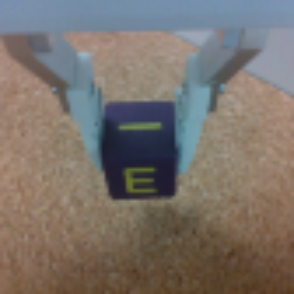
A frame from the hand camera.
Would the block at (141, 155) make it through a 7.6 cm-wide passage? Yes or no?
Yes

